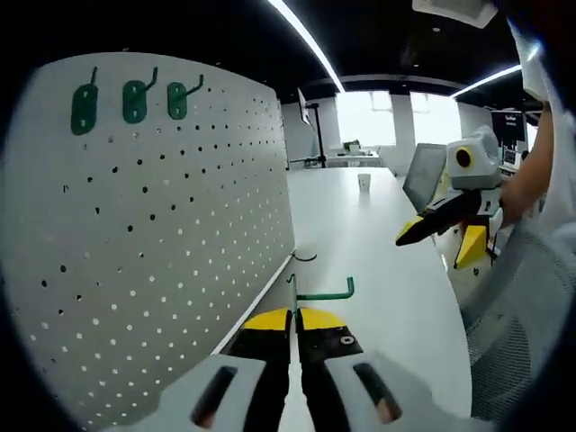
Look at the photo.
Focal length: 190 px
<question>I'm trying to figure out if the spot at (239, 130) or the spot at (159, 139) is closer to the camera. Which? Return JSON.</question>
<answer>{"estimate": "spot at (159, 139)"}</answer>
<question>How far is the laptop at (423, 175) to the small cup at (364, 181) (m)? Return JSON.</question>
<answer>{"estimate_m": 0.338}</answer>
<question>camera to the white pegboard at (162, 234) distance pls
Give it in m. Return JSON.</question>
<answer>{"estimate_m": 0.151}</answer>
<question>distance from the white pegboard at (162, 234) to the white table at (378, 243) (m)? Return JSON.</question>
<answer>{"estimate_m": 0.449}</answer>
